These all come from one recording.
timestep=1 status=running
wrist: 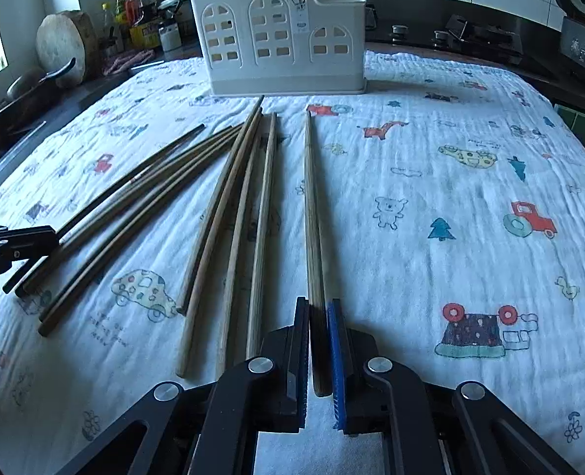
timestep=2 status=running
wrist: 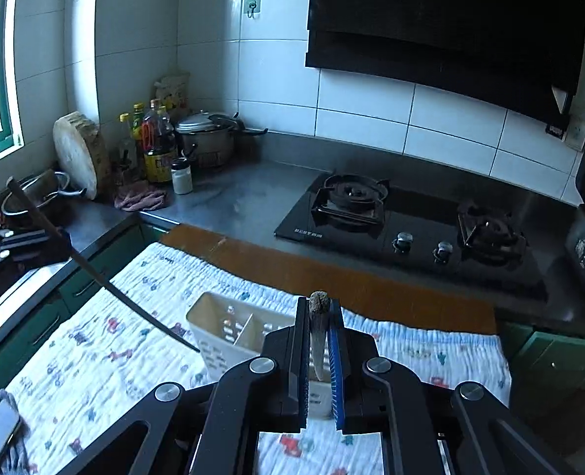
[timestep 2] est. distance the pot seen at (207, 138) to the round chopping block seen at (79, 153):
45.1 centimetres.
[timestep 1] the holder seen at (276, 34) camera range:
26.5 centimetres.
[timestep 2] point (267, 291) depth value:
57.3 centimetres.
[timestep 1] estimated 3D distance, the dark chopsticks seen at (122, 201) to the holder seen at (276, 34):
22.2 centimetres.
